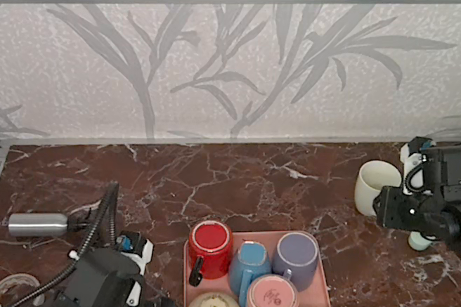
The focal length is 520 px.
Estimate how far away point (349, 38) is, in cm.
107.5
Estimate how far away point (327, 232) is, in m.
1.081
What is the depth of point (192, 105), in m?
1.204
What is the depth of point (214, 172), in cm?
118.3
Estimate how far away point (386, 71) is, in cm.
114.3
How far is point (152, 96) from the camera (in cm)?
118.5
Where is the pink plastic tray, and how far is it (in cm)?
(315, 297), 98.2 cm
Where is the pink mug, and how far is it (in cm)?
(272, 296), 85.4 cm
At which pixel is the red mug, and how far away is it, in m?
(210, 239), 0.961 m
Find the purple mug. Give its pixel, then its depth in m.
(296, 251), 0.946 m
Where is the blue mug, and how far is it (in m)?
(251, 258), 0.910 m
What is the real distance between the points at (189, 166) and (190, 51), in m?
0.262
